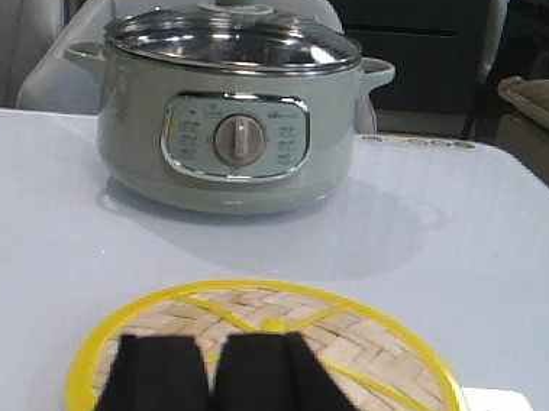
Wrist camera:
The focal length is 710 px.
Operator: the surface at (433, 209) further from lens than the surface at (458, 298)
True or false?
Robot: true
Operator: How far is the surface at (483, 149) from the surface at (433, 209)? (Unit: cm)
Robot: 23 cm
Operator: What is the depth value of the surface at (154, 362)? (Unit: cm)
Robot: 11 cm
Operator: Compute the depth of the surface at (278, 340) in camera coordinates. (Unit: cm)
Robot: 12 cm
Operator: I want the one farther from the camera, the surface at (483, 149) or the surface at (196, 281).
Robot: the surface at (483, 149)
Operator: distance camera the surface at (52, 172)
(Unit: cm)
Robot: 69 cm
